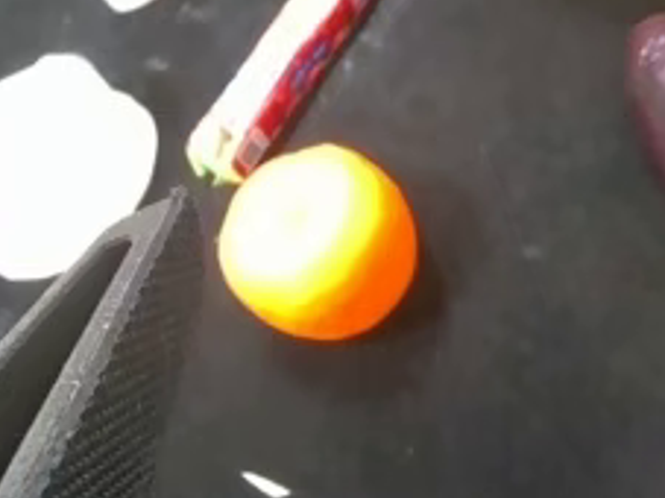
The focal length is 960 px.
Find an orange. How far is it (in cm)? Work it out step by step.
Position in the image: (317, 241)
Opposite edges: (251, 176), (387, 313)
Size in pixels = √((387 − 251)² + (313 − 176)²) = 193 px
Actual size ≈ 7.5 cm
Depth = focal length × actual size / size in pixels = 960 × 7.5 / 193 = 37.3 cm
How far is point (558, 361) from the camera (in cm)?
35.3
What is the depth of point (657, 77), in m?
0.354
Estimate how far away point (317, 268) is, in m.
0.344
